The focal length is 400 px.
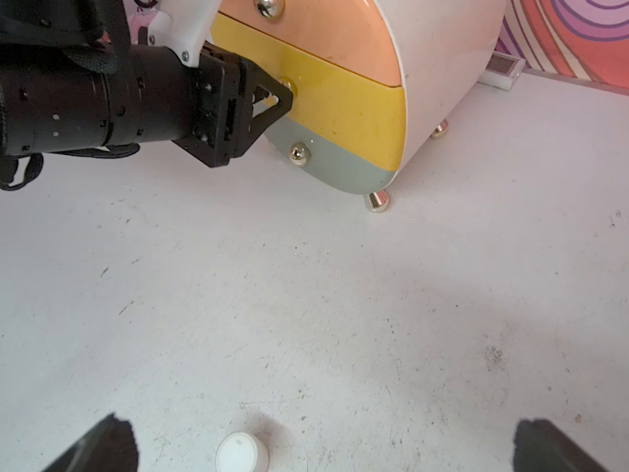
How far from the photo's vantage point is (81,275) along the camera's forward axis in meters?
0.458

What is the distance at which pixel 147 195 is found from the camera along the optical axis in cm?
50.6

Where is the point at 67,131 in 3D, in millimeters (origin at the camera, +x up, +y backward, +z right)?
(54, -222, -135)

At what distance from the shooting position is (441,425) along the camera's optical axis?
0.324m

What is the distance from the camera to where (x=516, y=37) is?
51.5 centimetres

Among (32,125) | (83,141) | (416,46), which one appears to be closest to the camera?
(32,125)

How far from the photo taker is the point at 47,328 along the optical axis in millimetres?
430

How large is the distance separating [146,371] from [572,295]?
1.324ft

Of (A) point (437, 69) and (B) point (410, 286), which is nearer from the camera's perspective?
(A) point (437, 69)

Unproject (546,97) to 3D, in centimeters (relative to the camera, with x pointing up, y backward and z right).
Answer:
(16.5, -48.7, 29.9)

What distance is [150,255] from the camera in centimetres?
45.7

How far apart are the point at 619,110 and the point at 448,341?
0.354 meters

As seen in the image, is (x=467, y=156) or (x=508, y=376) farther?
(x=467, y=156)

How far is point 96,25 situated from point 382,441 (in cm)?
32.7

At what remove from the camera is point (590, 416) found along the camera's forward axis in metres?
0.310

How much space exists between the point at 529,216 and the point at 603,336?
0.125 meters

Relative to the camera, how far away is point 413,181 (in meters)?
0.452

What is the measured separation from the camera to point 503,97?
49.9 cm

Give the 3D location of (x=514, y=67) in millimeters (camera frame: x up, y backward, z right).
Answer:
(205, -496, 262)

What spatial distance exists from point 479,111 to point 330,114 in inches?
10.24

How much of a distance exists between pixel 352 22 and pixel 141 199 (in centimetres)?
35.2

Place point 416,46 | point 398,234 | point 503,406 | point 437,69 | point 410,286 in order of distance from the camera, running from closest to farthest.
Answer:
1. point 416,46
2. point 437,69
3. point 503,406
4. point 410,286
5. point 398,234

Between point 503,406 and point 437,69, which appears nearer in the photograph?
point 437,69
